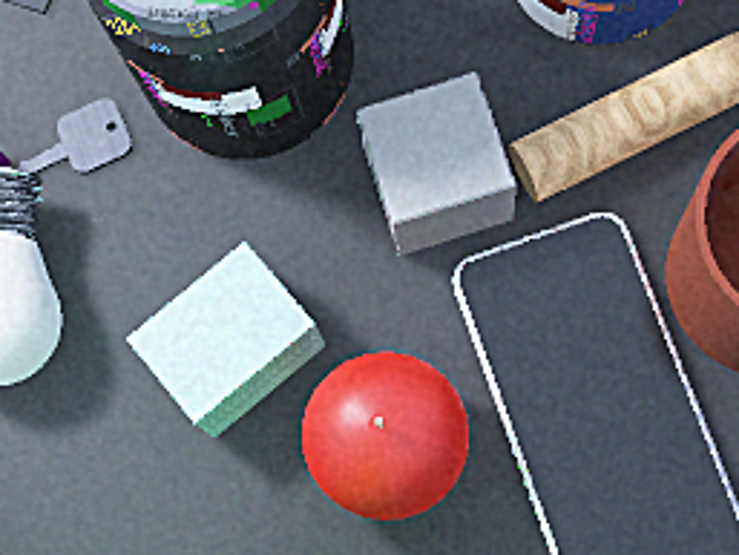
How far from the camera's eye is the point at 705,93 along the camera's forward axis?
21.65 inches

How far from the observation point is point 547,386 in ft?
1.784

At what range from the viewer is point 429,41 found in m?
0.588

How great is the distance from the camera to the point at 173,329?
52.5cm

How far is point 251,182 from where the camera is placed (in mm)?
579

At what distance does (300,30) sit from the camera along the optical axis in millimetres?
490
